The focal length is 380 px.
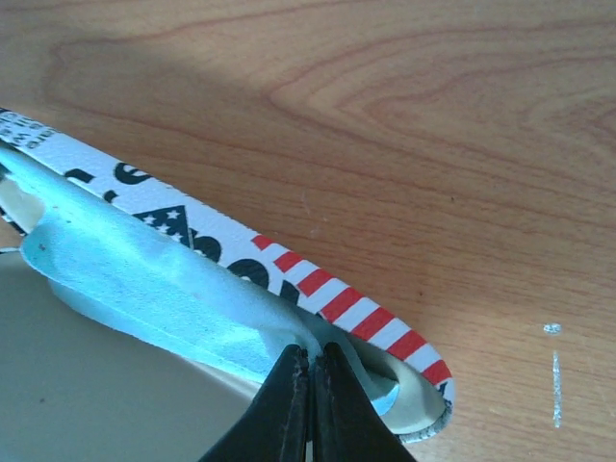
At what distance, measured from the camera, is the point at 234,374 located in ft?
0.413

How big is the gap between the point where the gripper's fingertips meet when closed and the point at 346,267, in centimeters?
3.9

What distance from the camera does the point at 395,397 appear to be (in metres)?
0.102

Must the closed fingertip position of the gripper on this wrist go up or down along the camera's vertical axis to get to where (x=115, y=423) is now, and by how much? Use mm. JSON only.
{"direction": "down", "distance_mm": 28}

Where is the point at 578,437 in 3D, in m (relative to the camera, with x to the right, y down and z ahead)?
(0.084, 0.064, 0.115)

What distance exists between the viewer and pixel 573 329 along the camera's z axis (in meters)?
0.113

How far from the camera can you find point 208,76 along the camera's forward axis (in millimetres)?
132

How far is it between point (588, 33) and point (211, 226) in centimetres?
11.8

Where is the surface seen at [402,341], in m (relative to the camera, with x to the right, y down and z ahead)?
(0.020, 0.024, 0.079)

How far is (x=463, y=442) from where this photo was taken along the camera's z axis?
122 millimetres

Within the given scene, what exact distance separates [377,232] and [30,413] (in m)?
0.125

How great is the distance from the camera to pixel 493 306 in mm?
118

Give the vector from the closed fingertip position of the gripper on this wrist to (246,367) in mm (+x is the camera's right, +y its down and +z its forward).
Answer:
(-21, 12, 26)

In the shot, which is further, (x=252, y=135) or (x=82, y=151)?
(x=252, y=135)

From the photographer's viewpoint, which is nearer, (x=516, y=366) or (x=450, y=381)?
(x=450, y=381)

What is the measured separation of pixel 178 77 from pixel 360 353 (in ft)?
0.366

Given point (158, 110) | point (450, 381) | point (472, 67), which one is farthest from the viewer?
point (158, 110)

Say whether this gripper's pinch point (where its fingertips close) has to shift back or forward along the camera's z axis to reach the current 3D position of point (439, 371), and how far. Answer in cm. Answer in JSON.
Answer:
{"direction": "back", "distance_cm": 1.7}

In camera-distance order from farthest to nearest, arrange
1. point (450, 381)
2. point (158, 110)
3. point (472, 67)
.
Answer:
point (158, 110) → point (472, 67) → point (450, 381)

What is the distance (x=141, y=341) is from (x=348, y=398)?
0.320ft

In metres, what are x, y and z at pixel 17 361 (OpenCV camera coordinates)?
(-0.102, 0.047, 0.132)

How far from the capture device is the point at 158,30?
13.5 cm

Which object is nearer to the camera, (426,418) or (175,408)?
(426,418)

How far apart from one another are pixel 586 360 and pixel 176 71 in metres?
0.165

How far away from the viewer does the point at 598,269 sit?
111 mm

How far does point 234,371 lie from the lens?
124 mm

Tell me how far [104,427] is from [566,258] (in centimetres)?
15.0
